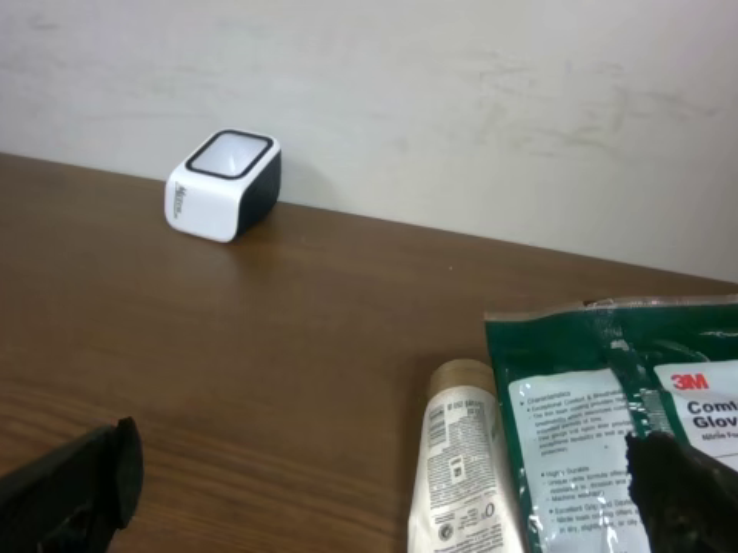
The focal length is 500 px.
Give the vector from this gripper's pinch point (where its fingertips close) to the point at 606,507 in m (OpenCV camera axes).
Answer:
(0.099, 0.063, 0.112)

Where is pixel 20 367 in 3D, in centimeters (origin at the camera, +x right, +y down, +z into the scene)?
(-23.9, 6.3, 34.4)

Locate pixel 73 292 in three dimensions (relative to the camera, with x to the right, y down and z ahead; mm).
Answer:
(-252, 14, 427)

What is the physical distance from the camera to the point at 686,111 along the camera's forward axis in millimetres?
515

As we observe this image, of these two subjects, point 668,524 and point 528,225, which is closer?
point 668,524

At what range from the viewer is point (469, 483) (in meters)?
0.245

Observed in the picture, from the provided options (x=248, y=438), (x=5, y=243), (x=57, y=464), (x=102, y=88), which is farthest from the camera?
(x=102, y=88)

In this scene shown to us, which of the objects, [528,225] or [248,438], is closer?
[248,438]

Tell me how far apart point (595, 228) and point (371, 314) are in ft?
1.057

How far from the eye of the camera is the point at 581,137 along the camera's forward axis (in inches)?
21.54

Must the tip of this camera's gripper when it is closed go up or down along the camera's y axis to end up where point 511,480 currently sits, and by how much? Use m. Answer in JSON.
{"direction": "down", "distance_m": 0.063}

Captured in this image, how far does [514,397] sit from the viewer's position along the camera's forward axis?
0.255m

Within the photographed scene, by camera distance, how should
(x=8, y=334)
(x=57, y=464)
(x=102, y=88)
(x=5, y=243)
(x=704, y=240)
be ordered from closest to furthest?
(x=57, y=464), (x=8, y=334), (x=5, y=243), (x=704, y=240), (x=102, y=88)

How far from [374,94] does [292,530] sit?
1.509 feet

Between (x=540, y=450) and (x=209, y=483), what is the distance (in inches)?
7.06

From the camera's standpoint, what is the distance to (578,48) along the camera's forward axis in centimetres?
50.6

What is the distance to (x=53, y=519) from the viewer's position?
75 millimetres

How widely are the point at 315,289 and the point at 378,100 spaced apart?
242mm

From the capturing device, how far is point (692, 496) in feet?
0.247

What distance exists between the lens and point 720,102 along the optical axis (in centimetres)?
50.5

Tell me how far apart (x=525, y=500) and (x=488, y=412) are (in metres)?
0.064

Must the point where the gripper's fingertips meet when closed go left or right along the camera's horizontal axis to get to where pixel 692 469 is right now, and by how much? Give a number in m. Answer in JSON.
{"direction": "right", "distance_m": 0.049}

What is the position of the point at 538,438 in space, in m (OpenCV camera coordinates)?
(0.081, 0.077, 0.236)

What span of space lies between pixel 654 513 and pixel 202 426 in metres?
0.281

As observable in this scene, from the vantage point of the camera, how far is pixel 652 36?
48.8cm

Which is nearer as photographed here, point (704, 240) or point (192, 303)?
point (192, 303)

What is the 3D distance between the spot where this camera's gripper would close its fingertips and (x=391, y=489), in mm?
214
